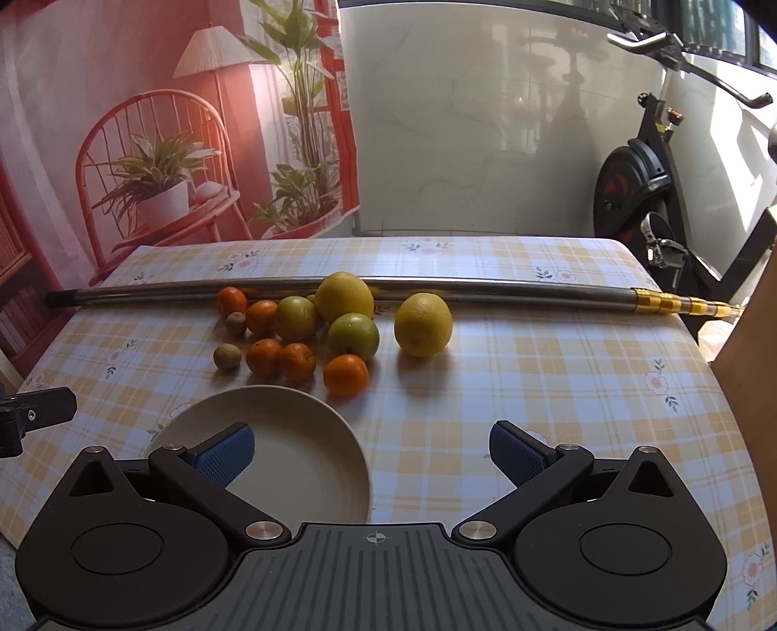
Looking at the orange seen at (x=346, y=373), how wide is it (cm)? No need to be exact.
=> 4 cm
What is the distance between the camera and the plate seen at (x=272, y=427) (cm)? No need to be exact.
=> 29 cm
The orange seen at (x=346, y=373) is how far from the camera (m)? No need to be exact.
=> 0.30 m
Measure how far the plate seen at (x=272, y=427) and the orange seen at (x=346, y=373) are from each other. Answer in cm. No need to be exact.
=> 8 cm
